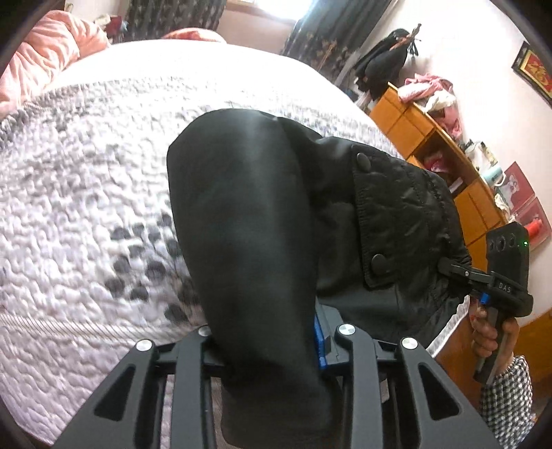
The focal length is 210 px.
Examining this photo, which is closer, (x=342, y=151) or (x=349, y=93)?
(x=342, y=151)

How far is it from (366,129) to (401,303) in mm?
752

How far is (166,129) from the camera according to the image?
0.974 ft

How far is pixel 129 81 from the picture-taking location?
35.1 centimetres

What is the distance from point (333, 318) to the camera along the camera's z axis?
3.35 inches

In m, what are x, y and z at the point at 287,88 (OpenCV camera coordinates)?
(0.044, -0.514, 0.616)

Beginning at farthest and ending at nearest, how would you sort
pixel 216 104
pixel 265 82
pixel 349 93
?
pixel 349 93 > pixel 265 82 > pixel 216 104

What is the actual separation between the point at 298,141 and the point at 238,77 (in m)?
0.615

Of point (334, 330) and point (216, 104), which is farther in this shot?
point (216, 104)

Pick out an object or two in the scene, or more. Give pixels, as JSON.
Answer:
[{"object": "bed", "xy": [86, 179]}]

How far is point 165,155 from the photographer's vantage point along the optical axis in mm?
266

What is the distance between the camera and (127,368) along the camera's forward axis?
0.163ft

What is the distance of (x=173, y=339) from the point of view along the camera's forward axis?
0.174 meters

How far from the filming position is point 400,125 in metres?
1.672

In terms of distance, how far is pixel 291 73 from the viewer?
81.4 centimetres

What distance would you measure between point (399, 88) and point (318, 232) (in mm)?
2460

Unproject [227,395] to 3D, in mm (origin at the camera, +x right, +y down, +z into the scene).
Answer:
(-22, 75, 76)

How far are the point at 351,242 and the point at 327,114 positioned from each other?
611 millimetres
